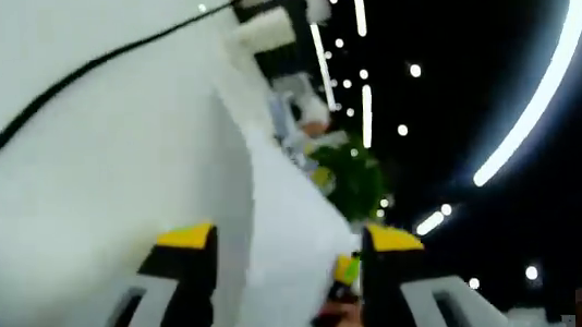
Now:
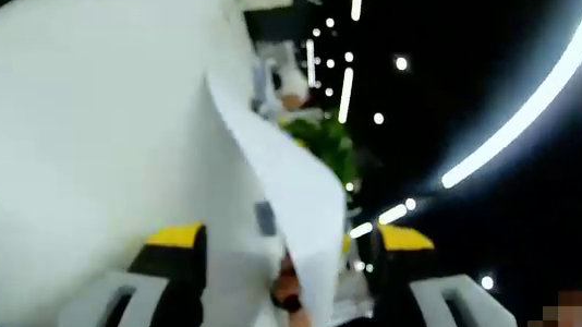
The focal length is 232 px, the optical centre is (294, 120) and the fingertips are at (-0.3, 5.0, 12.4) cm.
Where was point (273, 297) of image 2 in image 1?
[313, 320]
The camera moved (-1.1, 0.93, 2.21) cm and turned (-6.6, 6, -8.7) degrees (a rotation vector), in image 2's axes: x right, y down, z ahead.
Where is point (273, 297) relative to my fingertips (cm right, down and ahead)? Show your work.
Match in image 1: (313, 320)
Lens distortion: too large to triangulate
Depth ~ 27.8 cm
Right of the camera ~ -3.2 cm
Down from the camera ~ 26.8 cm
From the fingertips = (right, down, depth) - fingertips = (-3.2, 26.8, 27.8) - (-0.3, 5.0, 12.4) = (-2.9, 21.8, 15.4) cm
Would closing now pinch that exact spot? no
